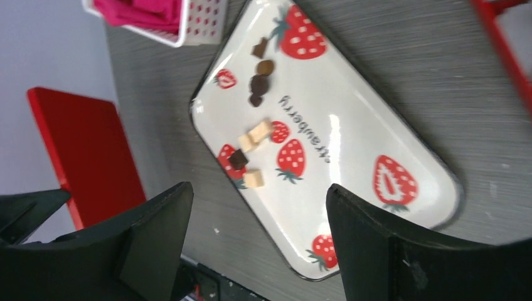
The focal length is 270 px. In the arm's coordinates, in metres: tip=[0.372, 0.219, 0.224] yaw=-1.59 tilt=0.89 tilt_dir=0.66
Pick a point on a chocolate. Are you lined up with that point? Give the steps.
Chocolate: at (259, 84)
Going straight down, the gripper lands at: (370, 138)
Gap right in the picture ≈ -0.144 m
Gap up in the picture ≈ 0.061 m
Picture right, in the arm's axes = (cos(yaw), sin(yaw)) = (cos(-1.59), sin(-1.59)) = (-0.019, -1.000)
Picture up, in the arm's axes = (-sin(yaw), cos(yaw)) = (1.000, -0.019)
Move = gap right × picture right + gap up × picture up = -0.144 × (-0.019, -1.000) + 0.061 × (1.000, -0.019) = (0.064, 0.143) m
Goal = tip + move = (0.372, 0.219) + (0.064, 0.143) = (0.436, 0.362) m
Distance to move = √(0.064² + 0.143²) = 0.157 m
Lined up (within 0.02 m)? 0.157 ≥ 0.02, so no
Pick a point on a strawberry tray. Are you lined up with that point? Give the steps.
Strawberry tray: at (342, 141)
Going straight down, the gripper lands at: (370, 138)
Gap right in the picture ≈ -0.033 m
Gap up in the picture ≈ -0.007 m
Picture right, in the arm's axes = (cos(yaw), sin(yaw)) = (cos(-1.59), sin(-1.59)) = (-0.019, -1.000)
Picture up, in the arm's axes = (-sin(yaw), cos(yaw)) = (1.000, -0.019)
Move = gap right × picture right + gap up × picture up = -0.033 × (-0.019, -1.000) + (-0.007) × (1.000, -0.019) = (-0.006, 0.033) m
Goal = tip + move = (0.372, 0.219) + (-0.006, 0.033) = (0.366, 0.252) m
Distance to move = √((-0.006)² + 0.033²) = 0.034 m
Lined up (within 0.02 m)? 0.034 ≥ 0.02, so no
